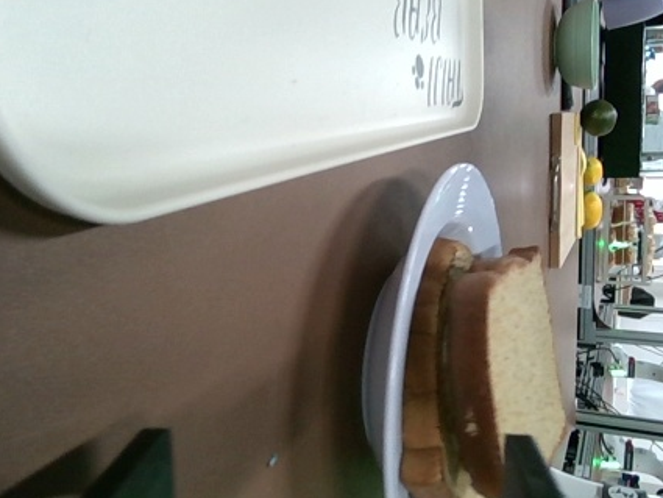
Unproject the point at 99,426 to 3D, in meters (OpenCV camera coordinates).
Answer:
(-0.056, 0.043, 0.150)

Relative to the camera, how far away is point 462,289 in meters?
0.272

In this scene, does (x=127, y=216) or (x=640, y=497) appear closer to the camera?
(x=127, y=216)

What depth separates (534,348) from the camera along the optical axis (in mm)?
305

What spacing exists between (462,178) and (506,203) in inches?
11.39

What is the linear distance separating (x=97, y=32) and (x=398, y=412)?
175 mm

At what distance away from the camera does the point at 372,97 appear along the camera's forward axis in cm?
28.2

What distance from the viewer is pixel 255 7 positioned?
19.6 cm

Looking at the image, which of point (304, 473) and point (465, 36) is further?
point (465, 36)

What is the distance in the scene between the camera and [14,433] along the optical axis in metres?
0.130

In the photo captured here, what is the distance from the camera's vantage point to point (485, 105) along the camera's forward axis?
493 mm

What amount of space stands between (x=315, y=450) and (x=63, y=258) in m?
0.145

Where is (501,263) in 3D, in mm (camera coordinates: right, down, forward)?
(85, 7, 296)

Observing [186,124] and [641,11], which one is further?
[641,11]

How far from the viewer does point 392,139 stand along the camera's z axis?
0.296 m

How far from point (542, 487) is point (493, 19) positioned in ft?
1.527

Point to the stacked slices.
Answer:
[487,387]

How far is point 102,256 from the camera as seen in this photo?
0.487 ft
